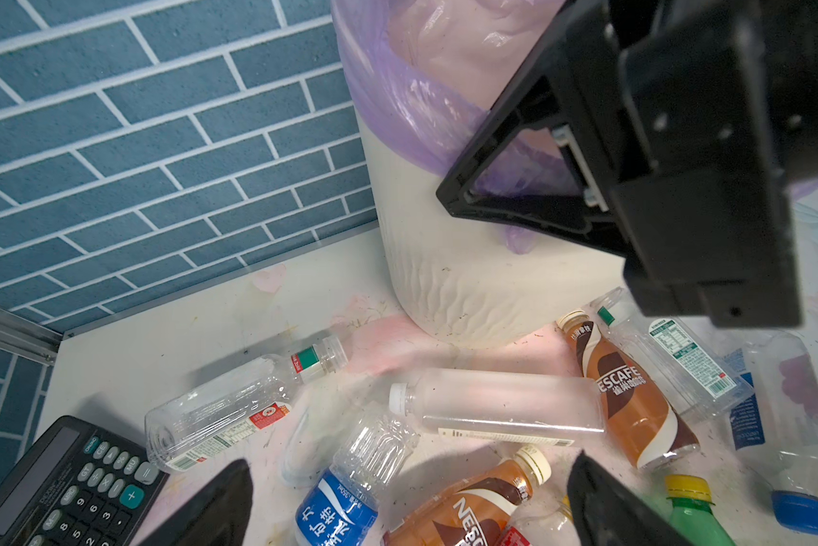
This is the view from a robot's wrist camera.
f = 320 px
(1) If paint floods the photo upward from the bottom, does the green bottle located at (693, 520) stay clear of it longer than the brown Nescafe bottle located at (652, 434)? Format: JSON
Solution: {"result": "no"}
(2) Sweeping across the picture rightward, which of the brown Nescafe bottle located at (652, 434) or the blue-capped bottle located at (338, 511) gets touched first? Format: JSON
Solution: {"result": "the blue-capped bottle"}
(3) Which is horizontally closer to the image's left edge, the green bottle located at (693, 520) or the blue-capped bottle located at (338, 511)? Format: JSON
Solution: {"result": "the blue-capped bottle"}
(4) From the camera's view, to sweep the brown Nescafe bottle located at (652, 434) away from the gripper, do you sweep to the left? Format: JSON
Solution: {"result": "no"}
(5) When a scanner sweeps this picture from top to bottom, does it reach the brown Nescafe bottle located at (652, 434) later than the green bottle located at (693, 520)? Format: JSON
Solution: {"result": "no"}
